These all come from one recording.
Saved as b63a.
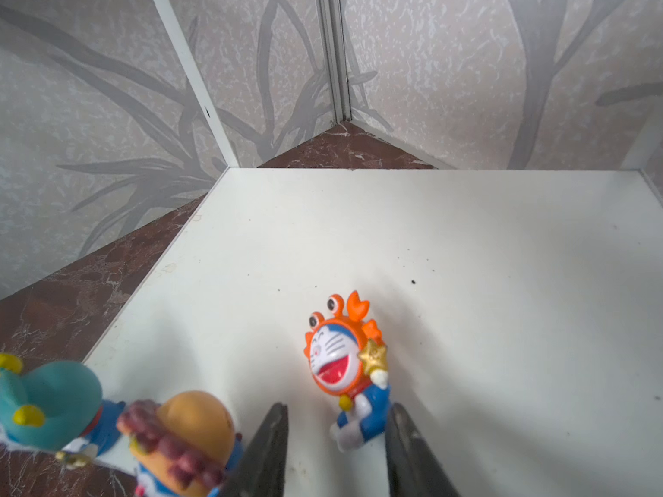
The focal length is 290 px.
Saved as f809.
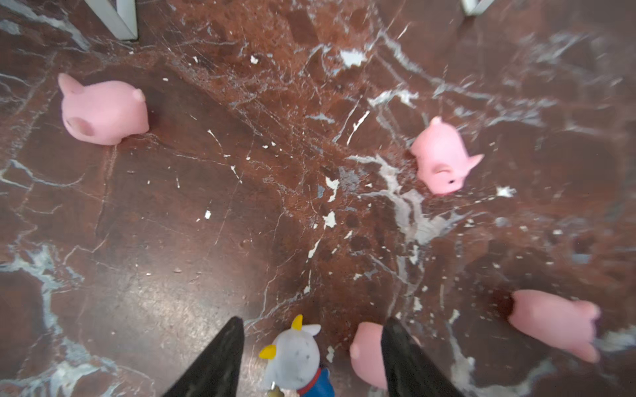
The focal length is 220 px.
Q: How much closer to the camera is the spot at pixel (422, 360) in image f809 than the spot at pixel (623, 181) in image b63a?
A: 10.4 cm.
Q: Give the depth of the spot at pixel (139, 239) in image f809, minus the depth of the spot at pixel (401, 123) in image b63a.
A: -41.0 cm.
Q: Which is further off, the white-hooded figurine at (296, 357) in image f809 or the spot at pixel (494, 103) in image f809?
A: The spot at pixel (494, 103) in image f809.
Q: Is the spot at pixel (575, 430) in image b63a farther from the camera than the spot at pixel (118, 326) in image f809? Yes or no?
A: No.
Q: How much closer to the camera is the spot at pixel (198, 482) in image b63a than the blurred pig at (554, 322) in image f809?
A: 6.4 cm.
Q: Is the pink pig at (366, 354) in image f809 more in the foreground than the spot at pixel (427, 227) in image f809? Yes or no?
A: Yes.
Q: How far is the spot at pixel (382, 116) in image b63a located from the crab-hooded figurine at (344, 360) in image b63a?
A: 57.7 cm.
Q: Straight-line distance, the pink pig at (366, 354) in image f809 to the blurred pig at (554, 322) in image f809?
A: 12.4 cm.
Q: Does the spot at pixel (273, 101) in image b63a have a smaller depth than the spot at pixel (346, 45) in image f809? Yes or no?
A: No.
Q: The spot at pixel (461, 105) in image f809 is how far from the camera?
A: 18.6 cm.
